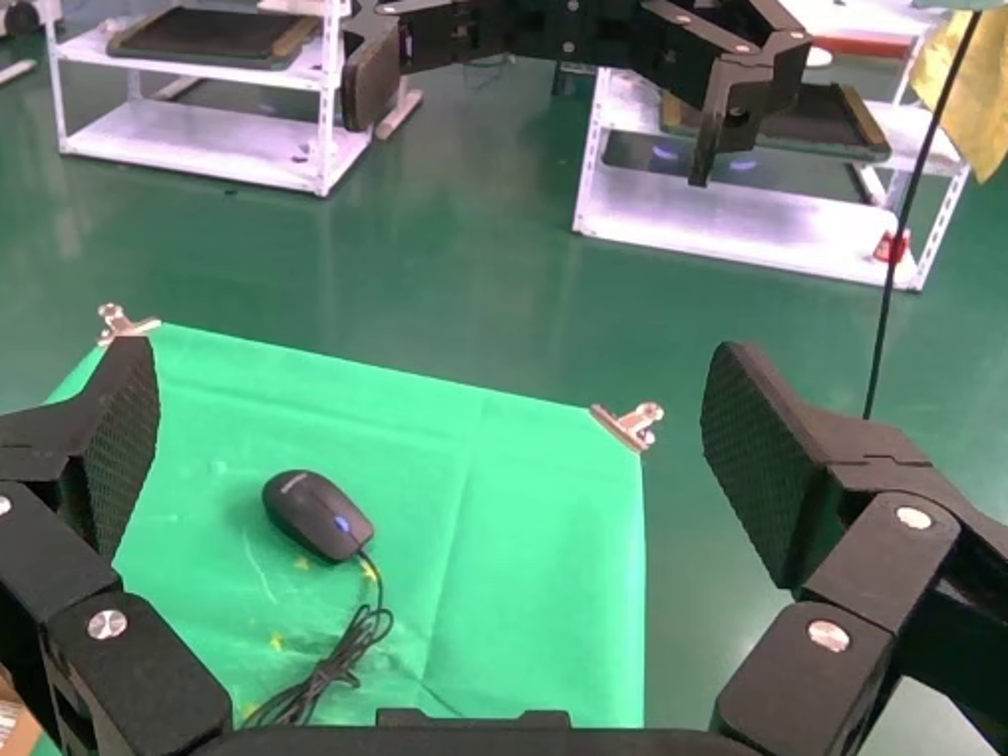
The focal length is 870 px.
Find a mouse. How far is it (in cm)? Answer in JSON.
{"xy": [315, 512], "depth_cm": 70.2}
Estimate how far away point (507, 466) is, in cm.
80.4
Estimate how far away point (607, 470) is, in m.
0.805
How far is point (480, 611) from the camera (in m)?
0.671
